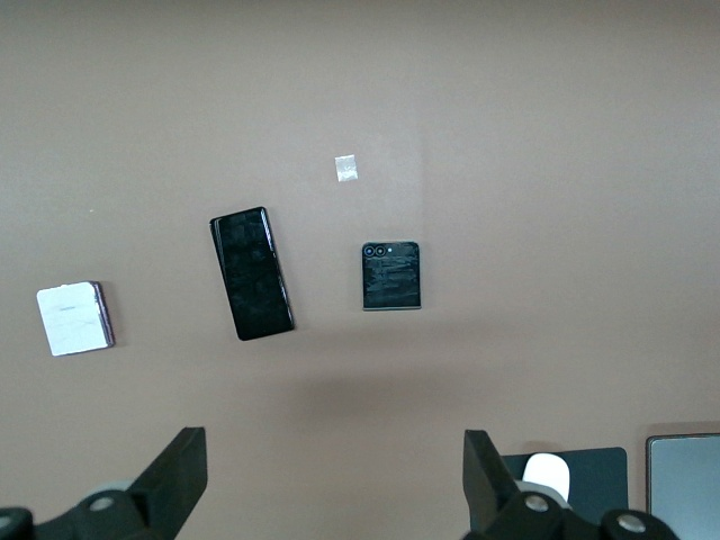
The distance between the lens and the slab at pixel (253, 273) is fifty-four centimetres.
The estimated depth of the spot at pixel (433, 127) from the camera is fifty-three centimetres.
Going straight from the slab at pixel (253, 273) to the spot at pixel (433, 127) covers twenty-eight centimetres.
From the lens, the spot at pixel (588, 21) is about fifty-one centimetres away.
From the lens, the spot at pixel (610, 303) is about fifty-four centimetres away.
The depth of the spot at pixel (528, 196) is fifty-three centimetres.
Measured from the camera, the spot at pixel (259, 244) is fifty-four centimetres away.
